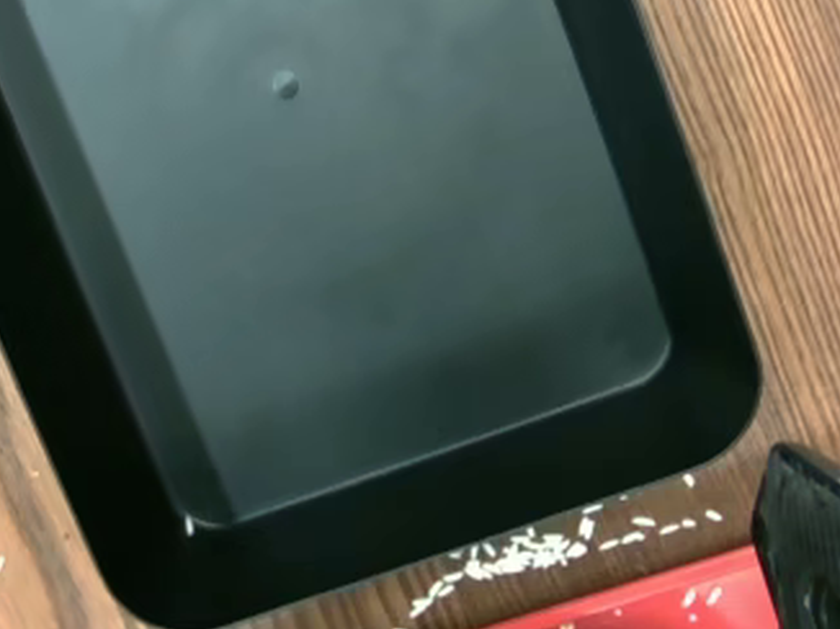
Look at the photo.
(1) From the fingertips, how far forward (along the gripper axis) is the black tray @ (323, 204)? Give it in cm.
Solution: 16.0 centimeters
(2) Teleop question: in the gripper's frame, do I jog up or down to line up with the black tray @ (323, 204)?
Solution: down
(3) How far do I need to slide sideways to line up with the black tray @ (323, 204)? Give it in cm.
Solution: 1.0 centimeters left
